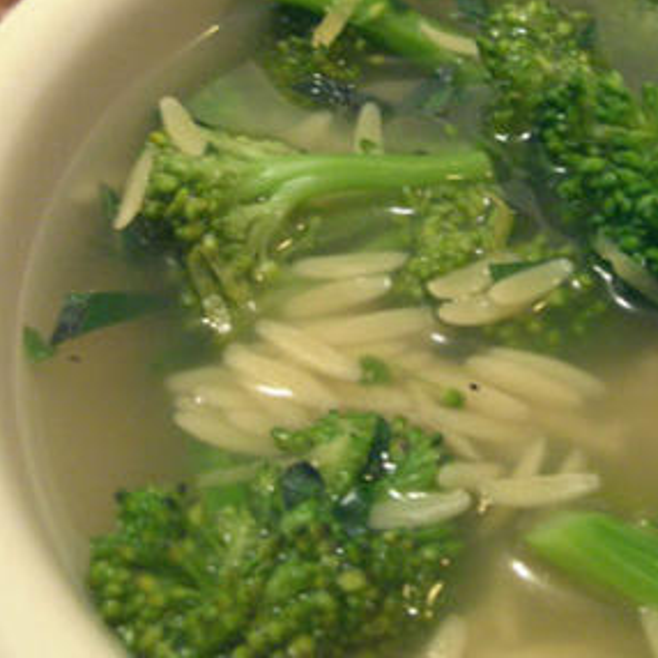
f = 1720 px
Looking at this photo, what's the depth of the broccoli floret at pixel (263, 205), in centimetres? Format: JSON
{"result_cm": 15.4}
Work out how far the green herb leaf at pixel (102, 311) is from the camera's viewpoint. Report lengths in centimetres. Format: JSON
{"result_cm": 15.0}
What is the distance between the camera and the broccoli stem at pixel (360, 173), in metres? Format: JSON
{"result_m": 0.157}
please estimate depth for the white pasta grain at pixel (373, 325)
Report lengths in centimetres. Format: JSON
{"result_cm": 15.2}
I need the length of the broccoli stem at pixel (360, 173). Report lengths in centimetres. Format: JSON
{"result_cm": 2.3}
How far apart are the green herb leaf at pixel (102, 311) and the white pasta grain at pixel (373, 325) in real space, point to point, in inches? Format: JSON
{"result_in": 0.9}
